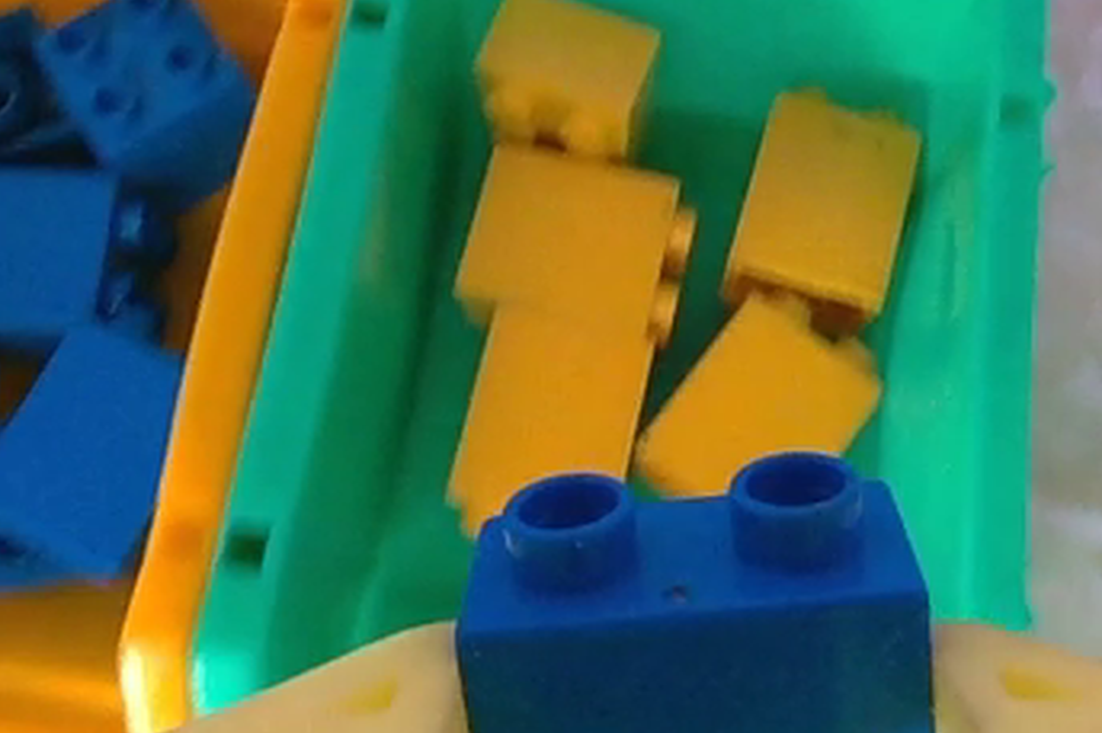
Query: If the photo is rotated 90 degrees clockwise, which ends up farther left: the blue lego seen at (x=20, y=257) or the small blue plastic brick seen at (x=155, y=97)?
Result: the blue lego
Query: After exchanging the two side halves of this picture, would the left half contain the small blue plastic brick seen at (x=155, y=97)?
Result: no
